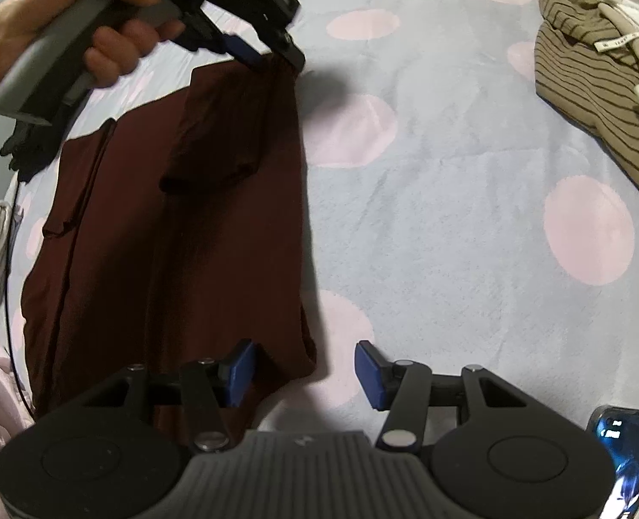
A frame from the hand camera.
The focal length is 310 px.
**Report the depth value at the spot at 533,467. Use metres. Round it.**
0.04 metres

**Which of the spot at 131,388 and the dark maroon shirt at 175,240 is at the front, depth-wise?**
the spot at 131,388

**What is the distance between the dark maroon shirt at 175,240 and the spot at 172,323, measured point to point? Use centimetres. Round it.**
6 centimetres

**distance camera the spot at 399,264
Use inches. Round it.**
7 inches

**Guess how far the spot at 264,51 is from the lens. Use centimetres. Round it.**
29 centimetres

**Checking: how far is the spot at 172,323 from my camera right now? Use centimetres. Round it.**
21 centimetres

